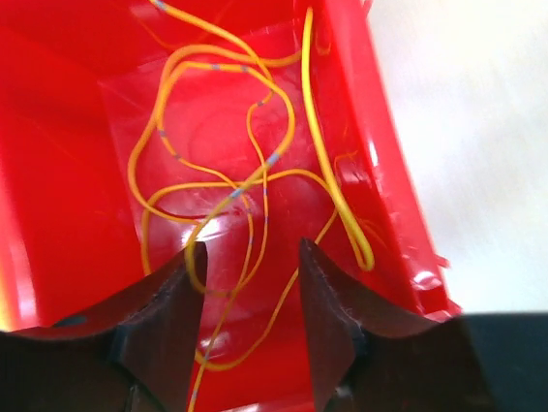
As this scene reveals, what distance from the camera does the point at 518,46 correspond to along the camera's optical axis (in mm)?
167

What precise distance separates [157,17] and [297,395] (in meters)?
0.151

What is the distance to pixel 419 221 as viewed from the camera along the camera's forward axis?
9.9 cm

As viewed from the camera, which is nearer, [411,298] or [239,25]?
[411,298]

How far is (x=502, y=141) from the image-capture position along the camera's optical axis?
0.555 ft

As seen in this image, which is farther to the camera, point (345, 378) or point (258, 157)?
point (258, 157)

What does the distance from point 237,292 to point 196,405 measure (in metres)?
0.050

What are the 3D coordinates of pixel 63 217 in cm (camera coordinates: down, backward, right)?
(0.4, -13.0, -7.3)

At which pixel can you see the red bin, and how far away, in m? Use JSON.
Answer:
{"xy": [50, 80], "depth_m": 0.140}

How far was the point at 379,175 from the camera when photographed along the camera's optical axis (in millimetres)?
100

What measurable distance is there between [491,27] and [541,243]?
9.8 cm

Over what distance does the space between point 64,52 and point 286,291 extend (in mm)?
136

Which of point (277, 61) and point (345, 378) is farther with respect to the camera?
point (277, 61)

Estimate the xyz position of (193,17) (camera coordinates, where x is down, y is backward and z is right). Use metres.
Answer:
(-0.073, -0.146, -0.032)

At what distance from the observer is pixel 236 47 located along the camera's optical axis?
0.562 feet

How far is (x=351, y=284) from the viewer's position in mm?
99

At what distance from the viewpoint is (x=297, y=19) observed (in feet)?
0.520

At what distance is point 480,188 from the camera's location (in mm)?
171
